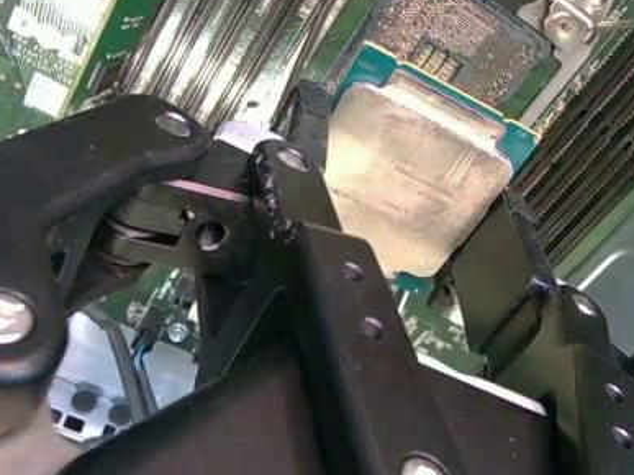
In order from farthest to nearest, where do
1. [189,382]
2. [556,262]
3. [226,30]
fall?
[189,382]
[556,262]
[226,30]

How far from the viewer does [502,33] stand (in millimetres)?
184

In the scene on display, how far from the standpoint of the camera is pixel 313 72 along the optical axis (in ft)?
0.639

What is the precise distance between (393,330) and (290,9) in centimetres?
13.0

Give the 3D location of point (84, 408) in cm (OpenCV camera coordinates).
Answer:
(-10.0, 7.4, 29.1)

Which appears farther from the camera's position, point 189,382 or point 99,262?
point 189,382

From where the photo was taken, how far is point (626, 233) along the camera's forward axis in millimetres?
221

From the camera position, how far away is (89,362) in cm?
28.5

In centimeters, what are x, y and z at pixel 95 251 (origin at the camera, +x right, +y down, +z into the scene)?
(-3.3, 0.2, 10.0)

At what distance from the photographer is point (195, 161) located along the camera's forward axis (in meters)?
0.103

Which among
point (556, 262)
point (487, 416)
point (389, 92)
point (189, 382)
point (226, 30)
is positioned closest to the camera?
point (487, 416)

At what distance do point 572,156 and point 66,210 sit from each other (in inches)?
6.74

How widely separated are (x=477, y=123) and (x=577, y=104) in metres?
0.077

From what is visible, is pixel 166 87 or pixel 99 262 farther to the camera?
pixel 166 87

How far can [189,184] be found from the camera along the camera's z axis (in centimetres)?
10.2

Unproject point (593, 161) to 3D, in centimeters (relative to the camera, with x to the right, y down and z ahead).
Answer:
(9.2, -2.5, 20.9)

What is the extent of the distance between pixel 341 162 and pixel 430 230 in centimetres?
2.7

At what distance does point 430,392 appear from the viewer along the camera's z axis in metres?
0.073

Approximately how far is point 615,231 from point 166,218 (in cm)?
17.7

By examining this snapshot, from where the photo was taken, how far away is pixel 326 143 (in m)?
0.124

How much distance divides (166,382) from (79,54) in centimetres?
15.0

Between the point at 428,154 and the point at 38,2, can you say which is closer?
the point at 428,154

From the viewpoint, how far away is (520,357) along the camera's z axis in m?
0.113
